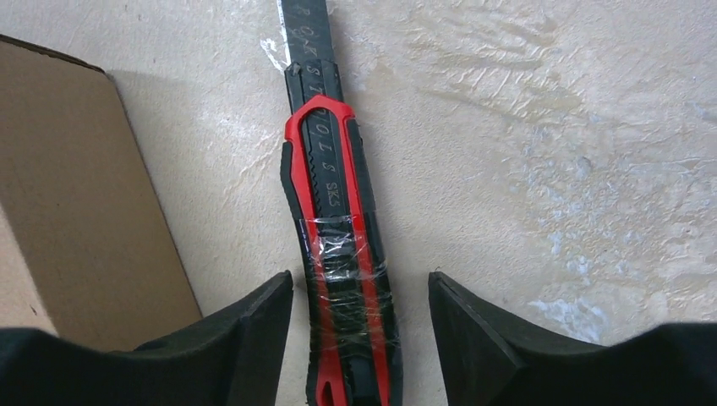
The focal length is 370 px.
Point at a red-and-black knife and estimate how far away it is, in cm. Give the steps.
Pixel: (354, 378)
Endpoints: (291, 208), (373, 199)
Size in the image = √((373 − 291)² + (208 − 199)²) = 82 px
Physical size ≈ 3.1 cm
Distance from the camera = focal length × physical size ÷ size in the image = 370 × 3.1 ÷ 82 = 14.0 cm
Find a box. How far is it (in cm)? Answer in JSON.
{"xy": [95, 285], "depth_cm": 11.3}
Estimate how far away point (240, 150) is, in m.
0.153
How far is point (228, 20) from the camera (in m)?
0.147
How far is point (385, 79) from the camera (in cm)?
14.6
